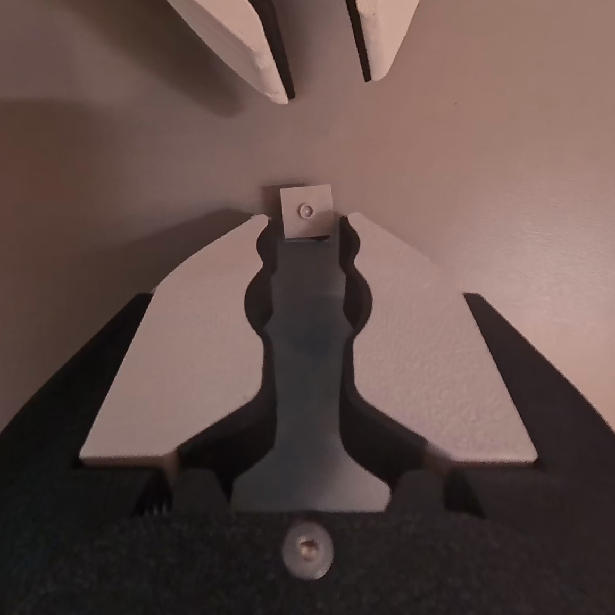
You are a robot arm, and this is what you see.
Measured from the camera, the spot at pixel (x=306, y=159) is 14.4 cm away.
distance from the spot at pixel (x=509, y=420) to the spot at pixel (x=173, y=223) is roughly 12.2 cm
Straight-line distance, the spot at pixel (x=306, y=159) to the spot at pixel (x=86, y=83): 8.2 cm.
